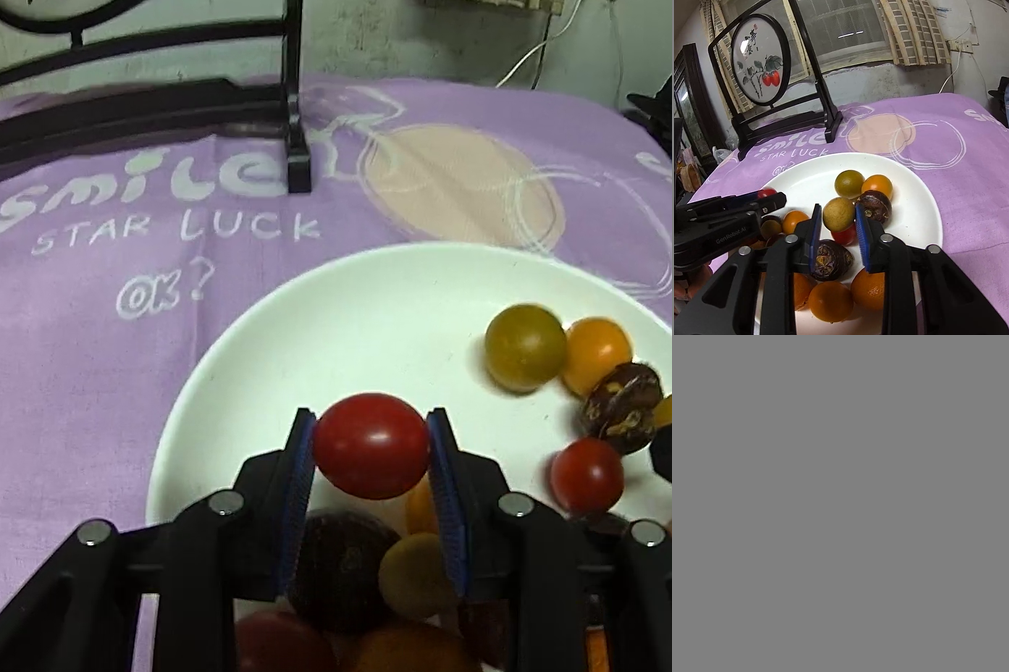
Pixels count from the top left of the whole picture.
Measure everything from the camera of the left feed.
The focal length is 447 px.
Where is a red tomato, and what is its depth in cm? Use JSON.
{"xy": [371, 453], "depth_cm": 10.4}
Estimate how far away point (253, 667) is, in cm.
8.4
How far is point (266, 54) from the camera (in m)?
0.818
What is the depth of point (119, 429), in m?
0.164
